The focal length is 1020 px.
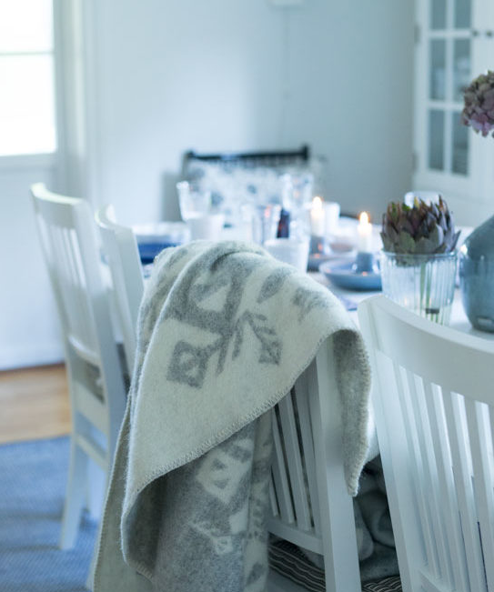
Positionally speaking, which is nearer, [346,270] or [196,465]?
[196,465]

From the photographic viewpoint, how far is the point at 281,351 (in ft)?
3.88

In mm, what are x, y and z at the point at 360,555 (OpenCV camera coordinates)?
(154, 351, 1383)

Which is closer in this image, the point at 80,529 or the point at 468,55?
the point at 80,529

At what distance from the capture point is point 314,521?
53.3 inches

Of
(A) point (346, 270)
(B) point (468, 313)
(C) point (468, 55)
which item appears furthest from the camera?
(C) point (468, 55)

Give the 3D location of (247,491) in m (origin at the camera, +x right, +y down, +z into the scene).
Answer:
(0.00, 0.25, 1.30)

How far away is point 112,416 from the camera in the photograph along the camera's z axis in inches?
86.1

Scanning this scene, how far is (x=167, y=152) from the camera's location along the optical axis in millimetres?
3907

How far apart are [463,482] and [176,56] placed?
3.04 metres

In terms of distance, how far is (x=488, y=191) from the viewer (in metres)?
3.64

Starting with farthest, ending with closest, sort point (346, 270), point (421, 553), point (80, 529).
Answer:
point (80, 529)
point (346, 270)
point (421, 553)

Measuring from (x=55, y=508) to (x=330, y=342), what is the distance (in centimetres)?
178

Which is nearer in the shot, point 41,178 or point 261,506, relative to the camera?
point 261,506

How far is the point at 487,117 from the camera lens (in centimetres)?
164

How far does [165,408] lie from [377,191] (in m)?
3.18

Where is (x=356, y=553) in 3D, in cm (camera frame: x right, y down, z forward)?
(14, 33, 131)

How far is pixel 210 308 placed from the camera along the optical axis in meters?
1.27

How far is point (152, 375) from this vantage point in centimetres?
128

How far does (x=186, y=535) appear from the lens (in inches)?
50.7

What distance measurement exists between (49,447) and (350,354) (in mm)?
2172

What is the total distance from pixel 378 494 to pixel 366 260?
28.8 inches

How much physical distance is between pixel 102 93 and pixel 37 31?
36 cm
